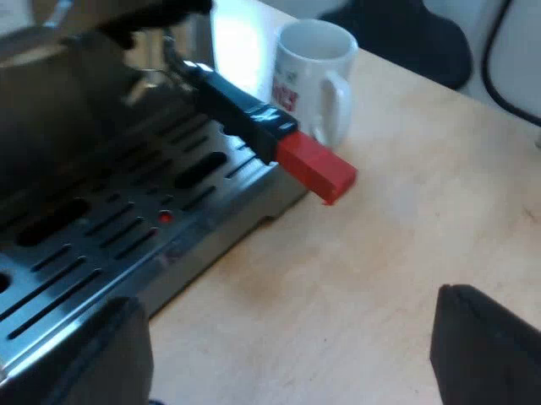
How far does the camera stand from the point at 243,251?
0.44 meters

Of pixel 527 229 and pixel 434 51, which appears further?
pixel 434 51

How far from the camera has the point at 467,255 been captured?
1.508 feet

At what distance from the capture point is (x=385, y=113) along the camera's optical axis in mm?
598

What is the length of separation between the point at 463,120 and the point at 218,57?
0.31 m

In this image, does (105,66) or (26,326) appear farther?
(105,66)

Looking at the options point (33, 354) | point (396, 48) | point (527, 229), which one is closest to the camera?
point (33, 354)

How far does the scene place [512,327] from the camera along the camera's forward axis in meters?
0.09

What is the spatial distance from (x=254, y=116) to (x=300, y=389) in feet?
0.63

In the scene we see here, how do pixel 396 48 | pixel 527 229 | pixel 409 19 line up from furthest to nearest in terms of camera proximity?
1. pixel 409 19
2. pixel 396 48
3. pixel 527 229

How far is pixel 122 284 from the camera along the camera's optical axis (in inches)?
13.30

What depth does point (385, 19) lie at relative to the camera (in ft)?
3.77

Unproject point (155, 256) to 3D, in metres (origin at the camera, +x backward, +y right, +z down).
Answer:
(-0.356, -0.084, 0.029)

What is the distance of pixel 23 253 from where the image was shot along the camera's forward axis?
0.34m

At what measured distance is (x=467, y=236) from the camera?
475 millimetres

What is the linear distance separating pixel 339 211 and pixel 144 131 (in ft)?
0.62

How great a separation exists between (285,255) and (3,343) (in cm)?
22.0

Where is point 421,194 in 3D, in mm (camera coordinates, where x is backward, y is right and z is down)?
(-509, 142, -21)

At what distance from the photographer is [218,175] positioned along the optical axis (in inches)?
16.31

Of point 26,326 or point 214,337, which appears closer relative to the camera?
point 26,326

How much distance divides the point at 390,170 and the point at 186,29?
0.27 meters

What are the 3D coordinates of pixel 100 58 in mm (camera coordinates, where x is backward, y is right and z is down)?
(-375, -129, -114)

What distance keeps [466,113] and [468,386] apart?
566 mm
